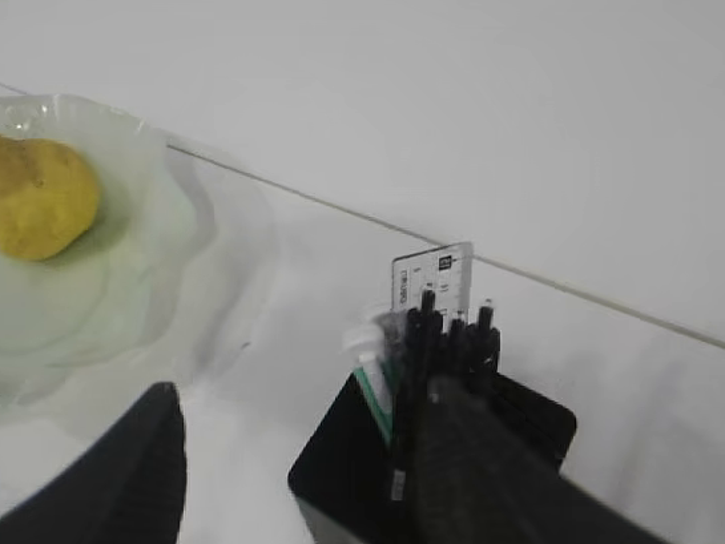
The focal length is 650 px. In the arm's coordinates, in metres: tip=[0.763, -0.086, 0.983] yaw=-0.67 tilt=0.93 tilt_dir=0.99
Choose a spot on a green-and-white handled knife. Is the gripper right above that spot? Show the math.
Green-and-white handled knife: at (371, 367)
Where the gripper would land: (329, 494)
Error right in the picture ≈ 0.016 m
Error up in the picture ≈ 0.037 m
Picture right, in the arm's axes = (cos(yaw), sin(yaw)) = (cos(-0.67), sin(-0.67)) = (0.784, -0.621)
Picture up, in the arm's axes = (-sin(yaw), cos(yaw)) = (0.621, 0.784)
Move = error right · picture right + error up · picture up = 0.016 · (0.784, -0.621) + 0.037 · (0.621, 0.784) = (0.036, 0.019) m
Target = tip + move = (0.763, -0.086) + (0.036, 0.019) = (0.799, -0.067) m
Distance to move = √(0.036² + 0.019²) = 0.041 m
Lined up (within 0.02 m)? 0.041 ≥ 0.02, so no
